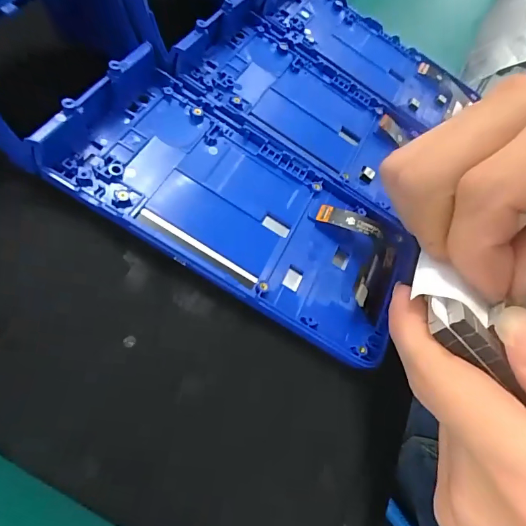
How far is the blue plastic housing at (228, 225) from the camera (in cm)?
18.3
